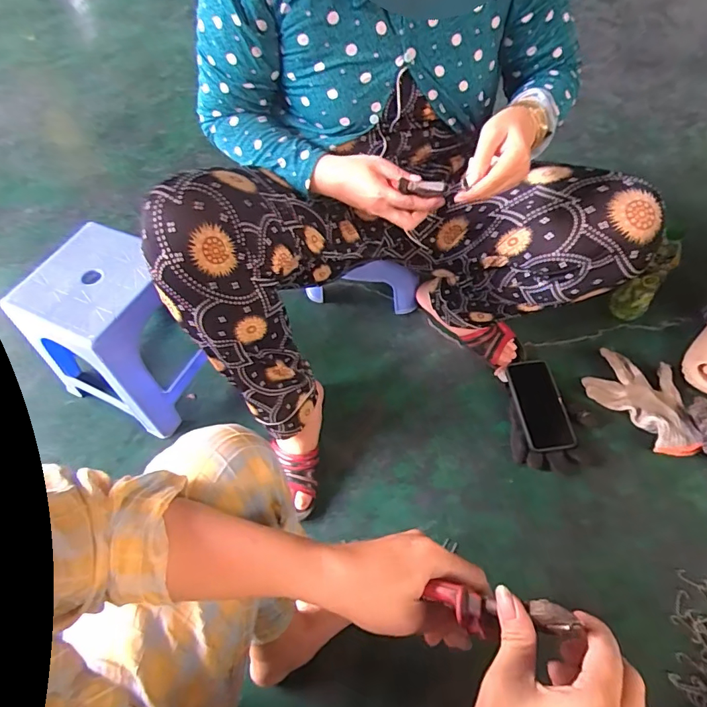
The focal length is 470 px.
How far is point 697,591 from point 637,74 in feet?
4.947

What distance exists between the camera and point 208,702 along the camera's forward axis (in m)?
0.423

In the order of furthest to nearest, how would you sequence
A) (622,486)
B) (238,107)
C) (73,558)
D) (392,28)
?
(622,486)
(238,107)
(392,28)
(73,558)

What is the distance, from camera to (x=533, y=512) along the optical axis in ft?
2.520

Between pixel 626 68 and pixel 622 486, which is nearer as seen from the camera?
pixel 622 486

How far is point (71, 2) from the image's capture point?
6.897 ft

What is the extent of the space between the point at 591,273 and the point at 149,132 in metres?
1.403

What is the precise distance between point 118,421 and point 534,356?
83.0cm

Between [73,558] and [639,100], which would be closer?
[73,558]

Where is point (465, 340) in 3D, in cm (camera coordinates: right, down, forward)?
(21.8, -2.5, 91.7)

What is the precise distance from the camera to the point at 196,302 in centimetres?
52.9

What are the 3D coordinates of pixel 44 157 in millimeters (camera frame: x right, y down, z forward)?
(-908, -576, 1401)

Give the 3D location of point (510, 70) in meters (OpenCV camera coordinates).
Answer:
(0.223, -0.403, 0.676)

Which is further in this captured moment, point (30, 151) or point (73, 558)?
point (30, 151)

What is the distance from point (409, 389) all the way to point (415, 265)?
24.0 cm

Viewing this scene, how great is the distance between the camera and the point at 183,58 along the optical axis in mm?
1737

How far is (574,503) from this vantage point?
76.9cm

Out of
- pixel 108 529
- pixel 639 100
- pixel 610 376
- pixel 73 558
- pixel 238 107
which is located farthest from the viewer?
pixel 639 100

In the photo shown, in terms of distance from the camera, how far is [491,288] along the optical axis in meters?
0.739

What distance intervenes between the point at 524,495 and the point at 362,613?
54.3 cm

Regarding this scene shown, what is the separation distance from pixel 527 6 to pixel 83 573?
29.75 inches

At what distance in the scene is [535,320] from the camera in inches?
37.58

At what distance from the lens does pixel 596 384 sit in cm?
85.8
